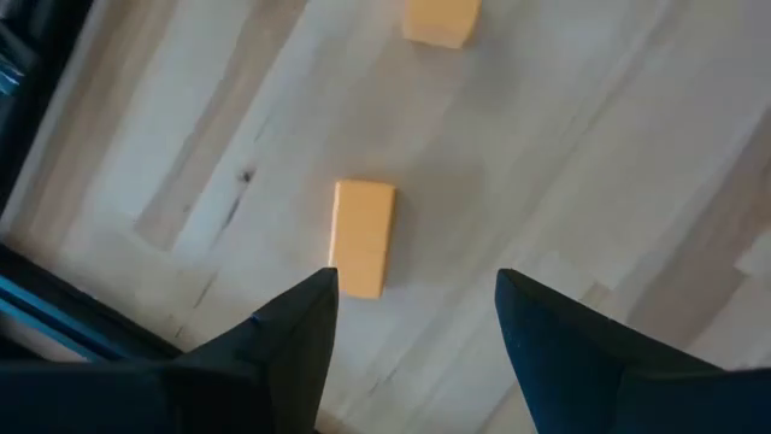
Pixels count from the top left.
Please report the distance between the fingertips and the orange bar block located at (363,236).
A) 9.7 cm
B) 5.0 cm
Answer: A)
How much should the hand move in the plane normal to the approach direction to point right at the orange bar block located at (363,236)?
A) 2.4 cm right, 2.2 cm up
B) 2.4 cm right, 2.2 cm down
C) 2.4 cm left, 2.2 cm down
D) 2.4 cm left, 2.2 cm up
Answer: C)
